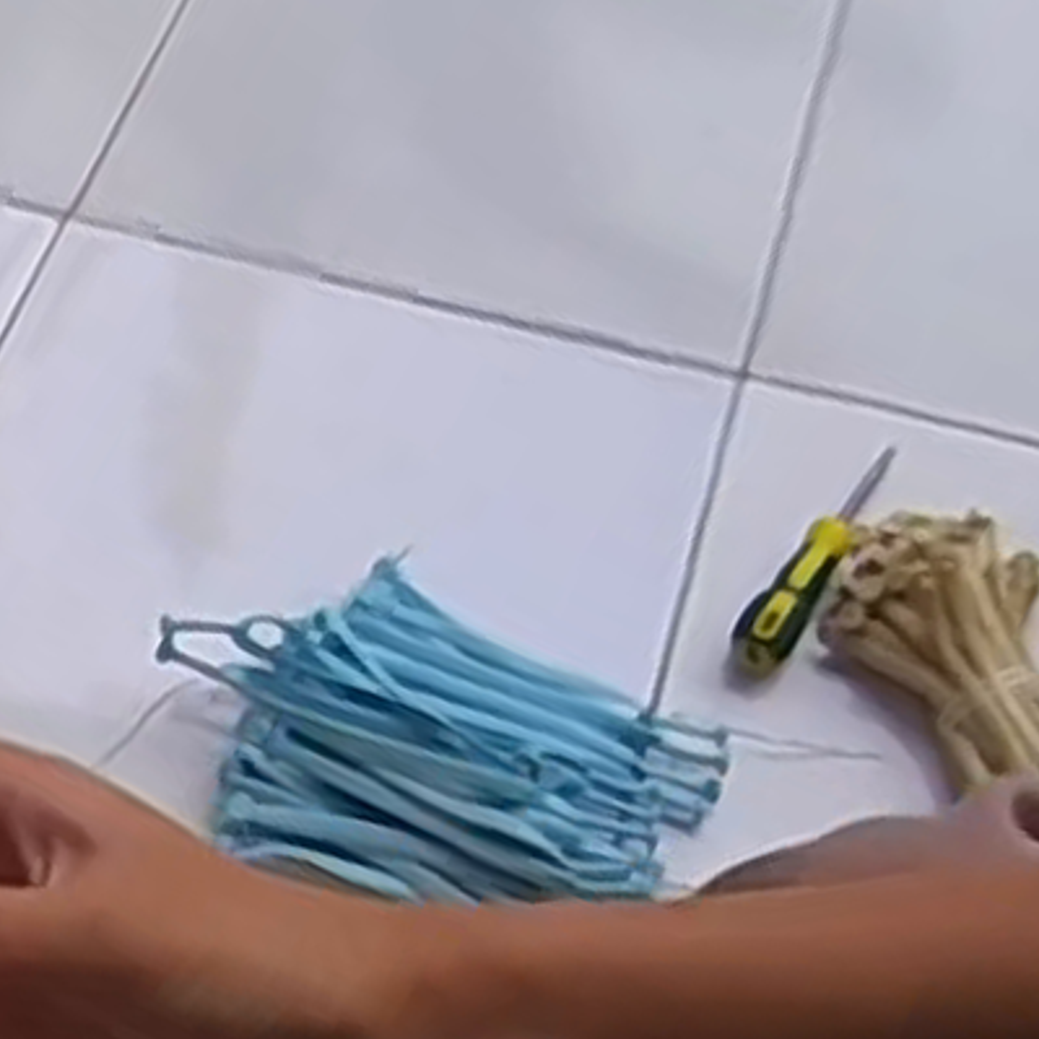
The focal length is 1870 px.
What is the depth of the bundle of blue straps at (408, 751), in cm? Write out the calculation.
Edges: (162, 620), (664, 883)
Physical size ≈ 27.4 cm
Apparent size = √((664 − 162)² + (883 − 620)²) = 567 px
Depth = focal length × physical size / apparent size = 1870 × 27.4 / 567 = 90.4 cm
